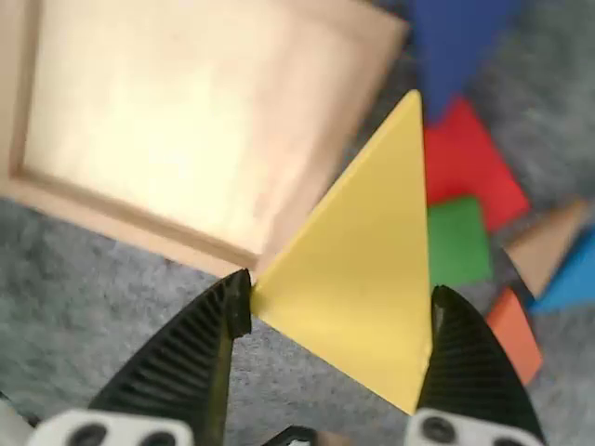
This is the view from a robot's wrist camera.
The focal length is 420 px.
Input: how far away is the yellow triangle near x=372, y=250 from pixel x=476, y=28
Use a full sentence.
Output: Between pixel x=476, y=28 and the yellow triangle near x=372, y=250, the distance is 88 millimetres.
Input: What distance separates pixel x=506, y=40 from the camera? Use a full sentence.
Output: Pixel x=506, y=40 appears at a camera distance of 148 millimetres.
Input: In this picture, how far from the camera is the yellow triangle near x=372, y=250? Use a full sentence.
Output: Relative to the camera, the yellow triangle near x=372, y=250 sits at a depth of 103 millimetres.
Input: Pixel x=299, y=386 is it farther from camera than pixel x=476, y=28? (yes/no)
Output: Yes
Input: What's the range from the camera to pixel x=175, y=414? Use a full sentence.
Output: Measured from the camera, pixel x=175, y=414 is 77 millimetres away.
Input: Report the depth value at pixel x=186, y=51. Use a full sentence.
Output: The estimated depth of pixel x=186, y=51 from the camera is 148 millimetres.
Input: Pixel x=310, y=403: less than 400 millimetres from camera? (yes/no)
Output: Yes
